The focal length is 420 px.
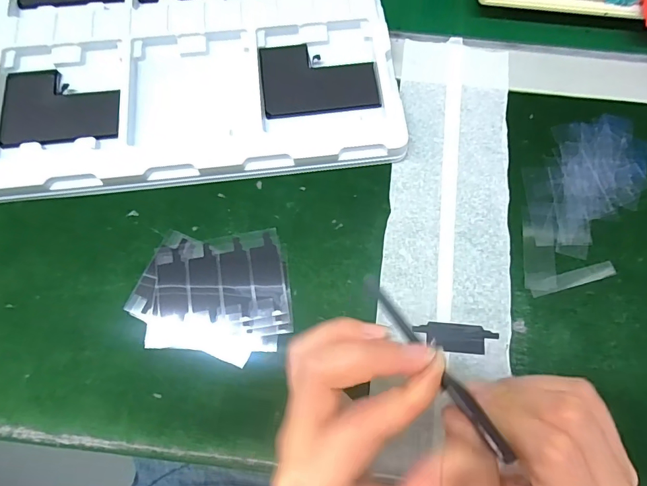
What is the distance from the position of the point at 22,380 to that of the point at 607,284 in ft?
1.309

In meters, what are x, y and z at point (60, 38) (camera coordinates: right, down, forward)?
(-0.212, -0.165, 0.344)

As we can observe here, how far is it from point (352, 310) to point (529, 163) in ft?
0.589

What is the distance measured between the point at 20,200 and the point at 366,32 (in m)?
0.296

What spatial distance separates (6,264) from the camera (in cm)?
30.0

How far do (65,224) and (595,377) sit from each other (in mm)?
383

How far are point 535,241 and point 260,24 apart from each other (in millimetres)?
276

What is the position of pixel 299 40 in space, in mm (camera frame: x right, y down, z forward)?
(-19, -167, 343)

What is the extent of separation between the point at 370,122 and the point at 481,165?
9.2 centimetres

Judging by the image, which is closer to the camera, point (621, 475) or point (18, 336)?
point (621, 475)

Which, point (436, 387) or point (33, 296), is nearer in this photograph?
point (436, 387)

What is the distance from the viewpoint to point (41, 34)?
1.126 ft

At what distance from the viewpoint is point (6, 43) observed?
0.341 metres

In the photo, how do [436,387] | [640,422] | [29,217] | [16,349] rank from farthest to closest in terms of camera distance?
[29,217], [16,349], [640,422], [436,387]

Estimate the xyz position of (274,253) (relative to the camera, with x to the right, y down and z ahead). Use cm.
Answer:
(-3.5, 0.8, 30.0)

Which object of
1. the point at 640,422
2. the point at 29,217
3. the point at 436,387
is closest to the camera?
the point at 436,387

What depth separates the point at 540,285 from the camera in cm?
28.7

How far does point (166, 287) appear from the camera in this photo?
0.963 feet

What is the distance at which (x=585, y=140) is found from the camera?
0.321m

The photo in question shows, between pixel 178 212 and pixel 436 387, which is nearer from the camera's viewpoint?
pixel 436 387

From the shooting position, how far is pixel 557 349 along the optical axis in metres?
0.273

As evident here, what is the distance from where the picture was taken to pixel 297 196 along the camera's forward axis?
314 mm

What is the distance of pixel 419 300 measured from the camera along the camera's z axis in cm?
28.7
